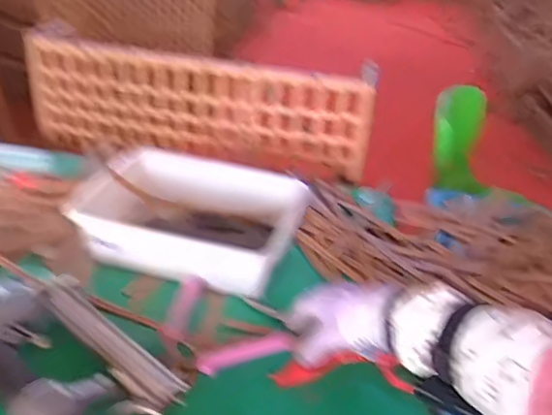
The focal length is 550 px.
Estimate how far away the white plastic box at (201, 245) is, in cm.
74.2
